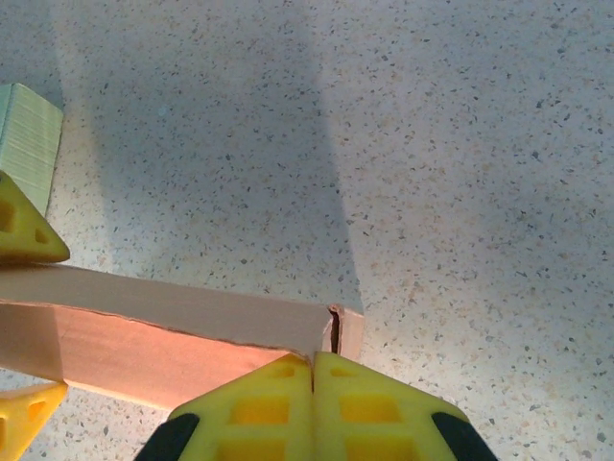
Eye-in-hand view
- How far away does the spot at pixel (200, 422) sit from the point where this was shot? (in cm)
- Maybe 6.1 cm.
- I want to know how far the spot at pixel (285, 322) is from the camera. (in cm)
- Its depth is about 11.2 cm.
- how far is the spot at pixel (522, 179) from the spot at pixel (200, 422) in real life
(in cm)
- approx 21.1 cm
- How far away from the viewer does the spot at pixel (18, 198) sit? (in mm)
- The depth is 125 mm.
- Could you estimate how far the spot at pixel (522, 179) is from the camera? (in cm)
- Depth: 20.9 cm.
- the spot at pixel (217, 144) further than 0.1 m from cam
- Yes.
